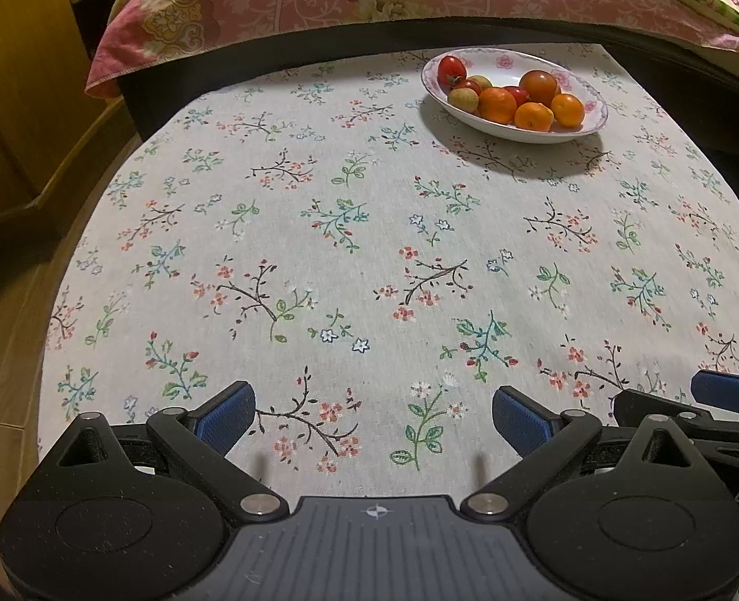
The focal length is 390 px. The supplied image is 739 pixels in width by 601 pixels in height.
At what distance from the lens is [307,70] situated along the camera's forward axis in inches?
15.34

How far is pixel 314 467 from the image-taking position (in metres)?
0.17

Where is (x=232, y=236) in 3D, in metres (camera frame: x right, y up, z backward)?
(-0.096, 0.045, -0.257)

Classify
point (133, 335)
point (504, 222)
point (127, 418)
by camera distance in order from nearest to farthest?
point (127, 418)
point (133, 335)
point (504, 222)

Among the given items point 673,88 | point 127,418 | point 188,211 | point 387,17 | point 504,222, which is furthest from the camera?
point 673,88

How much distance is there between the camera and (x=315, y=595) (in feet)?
0.13

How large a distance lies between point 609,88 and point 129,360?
1.880 feet

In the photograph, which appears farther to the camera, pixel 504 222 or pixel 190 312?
pixel 504 222

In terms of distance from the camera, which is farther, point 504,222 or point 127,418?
point 504,222

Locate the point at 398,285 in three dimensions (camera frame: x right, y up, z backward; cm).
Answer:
(1.7, 0.9, -22.9)

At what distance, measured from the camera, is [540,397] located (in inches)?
7.33

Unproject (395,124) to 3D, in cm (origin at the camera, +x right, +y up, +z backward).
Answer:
(2.3, 15.9, -32.4)

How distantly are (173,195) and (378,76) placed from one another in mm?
257

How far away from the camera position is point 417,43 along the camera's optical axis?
0.39 m

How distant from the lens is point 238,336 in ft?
0.70

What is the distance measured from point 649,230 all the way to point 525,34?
1.002 ft

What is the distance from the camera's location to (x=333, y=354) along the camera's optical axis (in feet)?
0.67

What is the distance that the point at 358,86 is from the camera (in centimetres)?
36.9

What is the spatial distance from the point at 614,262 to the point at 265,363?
0.778ft

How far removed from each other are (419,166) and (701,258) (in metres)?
0.25

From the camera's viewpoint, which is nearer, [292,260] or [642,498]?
[642,498]

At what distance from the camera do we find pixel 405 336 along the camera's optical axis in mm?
210

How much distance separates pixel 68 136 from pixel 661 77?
3.772ft
